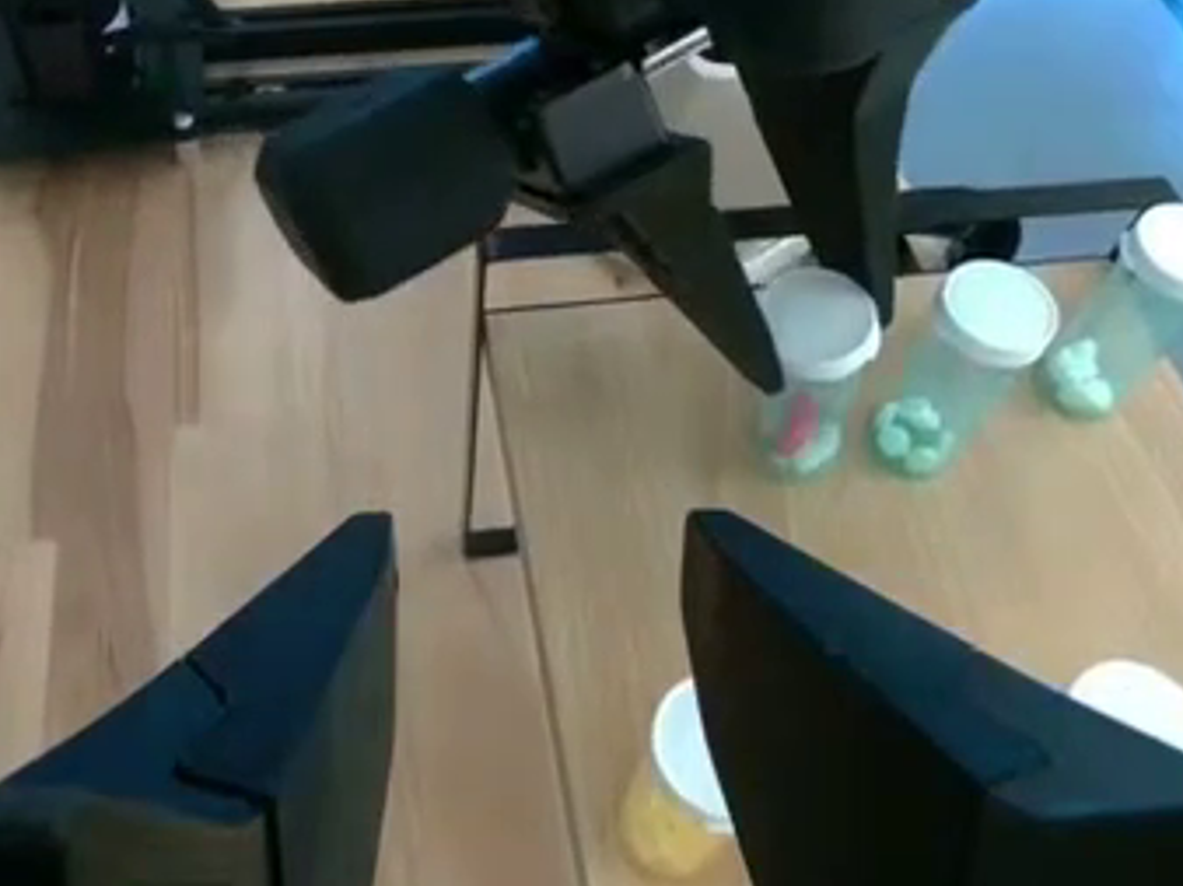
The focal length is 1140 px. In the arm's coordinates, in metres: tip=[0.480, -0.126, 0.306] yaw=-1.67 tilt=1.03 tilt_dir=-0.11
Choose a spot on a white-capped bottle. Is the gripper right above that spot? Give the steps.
White-capped bottle: pixel (813, 362)
Going straight down, the gripper lands: below the image
Offset right in the image ≈ 0.078 m
Offset up in the image ≈ 0.113 m
Image right, in the arm's axes = (cos(yaw), sin(yaw)) = (cos(-1.67), sin(-1.67)) = (-0.099, -0.995)
Image up, in the arm's axes = (-sin(yaw), cos(yaw)) = (0.995, -0.099)
Move = offset right × image right + offset up × image up = 0.078 × (-0.099, -0.995) + 0.113 × (0.995, -0.099) = (0.105, -0.089) m
New position = tip + move = (0.480, -0.126) + (0.105, -0.089) = (0.585, -0.215) m
Distance to move = √(0.105² + (-0.089)²) = 0.138 m
Lined up (within 0.02 m)? 0.138 ≥ 0.02, so no
